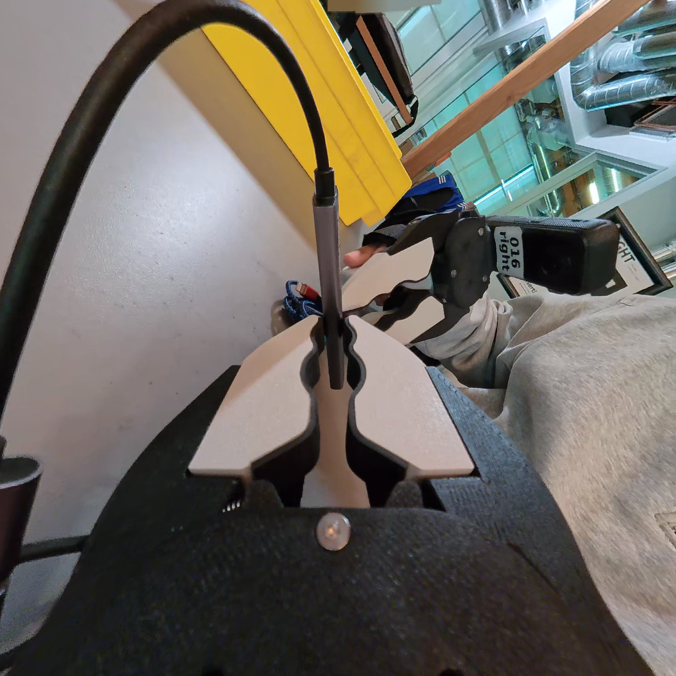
### I need to know: is the slim grey USB hub @ (x=328, y=256) nearer the camera than the yellow panel @ (x=329, y=110) is? Answer yes or no.
yes

### I need to know: is pixel (x=71, y=237) nearer the camera than pixel (x=609, y=350) is? Answer yes or no.
yes

### I need to know: is pixel (x=627, y=132) nearer the camera than pixel (x=623, y=69) is? Answer yes or no.
no

### I need to know: is pixel (x=4, y=82) nearer the camera than pixel (x=342, y=434) is? Answer yes or no.
yes

### Say the depth of pixel (x=217, y=46). Reply in plain English.
Pixel (x=217, y=46) sits 29.9 cm from the camera.

